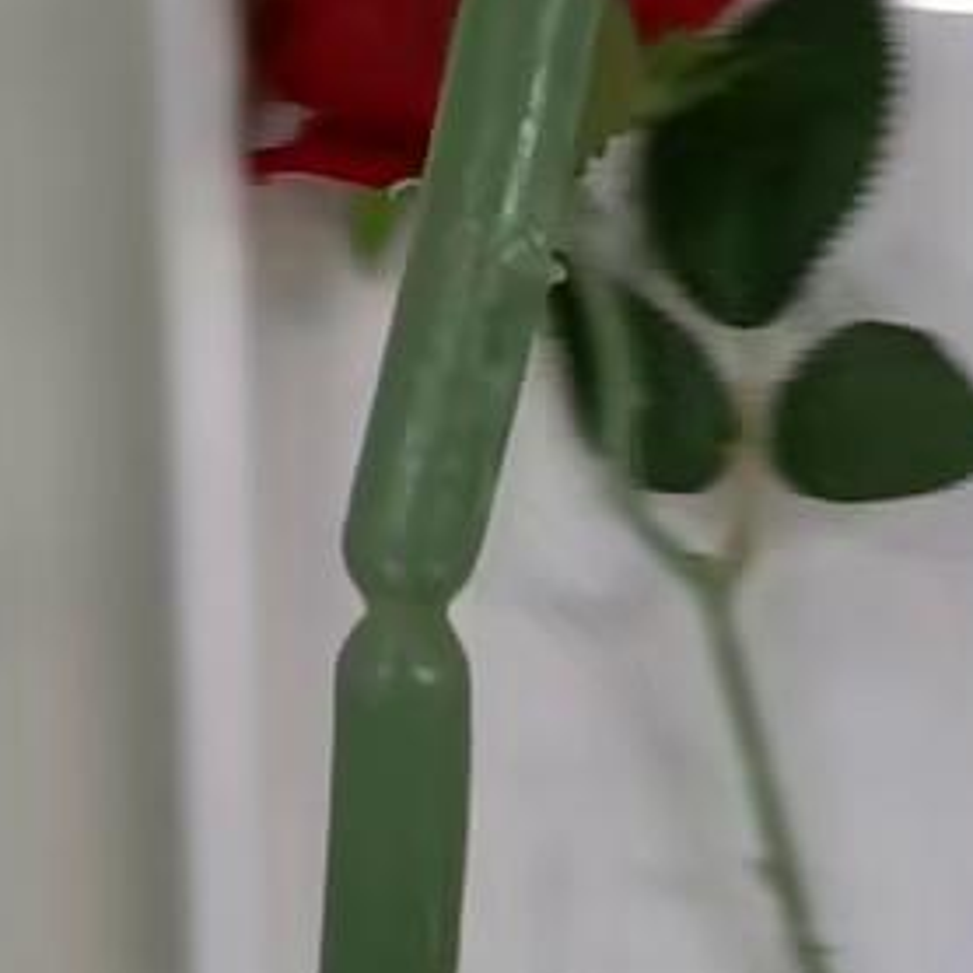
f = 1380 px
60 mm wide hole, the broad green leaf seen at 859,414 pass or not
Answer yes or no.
Yes
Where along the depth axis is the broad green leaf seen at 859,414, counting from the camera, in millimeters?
About 243 mm
